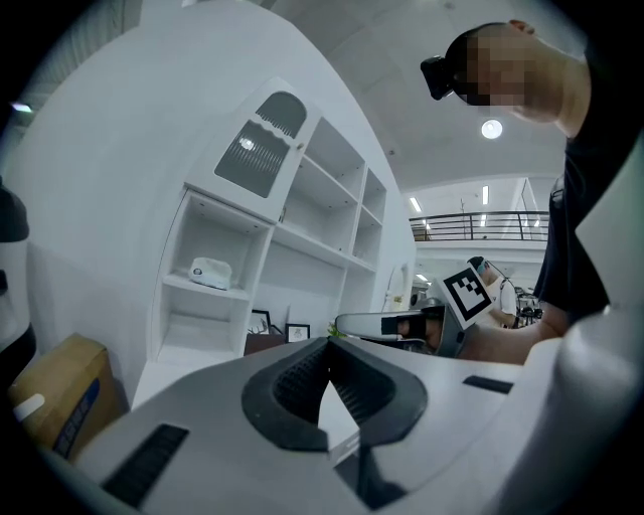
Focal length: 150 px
Input: pixel column 212, row 143 vs pixel column 181, row 267, which is further away
Output: Pixel column 181, row 267, by depth.
Input: Find the distance between pixel column 305, row 245 and the camera. Use m.
Output: It's about 0.675 m away.
Input: Checking: how far is pixel column 382, row 196 from pixel column 259, row 269? Use m.
Output: Roughly 0.965 m.
Input: How far is pixel column 181, row 267 from pixel column 288, row 321? Use m.
Output: Just about 0.566 m.
Input: How much more remote from the camera is pixel column 382, row 196 than pixel column 398, row 384? Use m.
Output: Estimated 0.957 m.
Input: Could you work out the distance between pixel column 398, row 384 and pixel column 305, row 245? Use m.
Output: Roughly 0.647 m in a straight line.
Input: Please report the distance between the lens and pixel column 259, row 269. Use m.
Output: 0.453 m.
